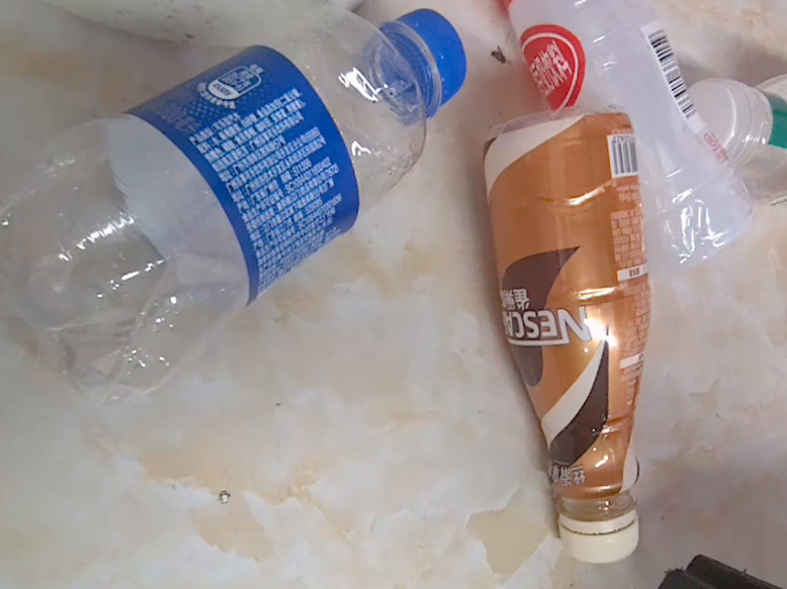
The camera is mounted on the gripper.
which direction does the blue-capped bottle at (188, 198) need to be dragged to reach the brown bottle at (558, 165), right or left? Answer: right
Please say whether the brown bottle at (558, 165) is too wide for gripper fingers that open to 0.9 inches. Write 1 for yes and 0 for no. Answer: 1
The blue-capped bottle at (188, 198) stays put while the brown bottle at (558, 165) is moved to it. Is that move closer to the camera or farther from the camera? Answer: closer
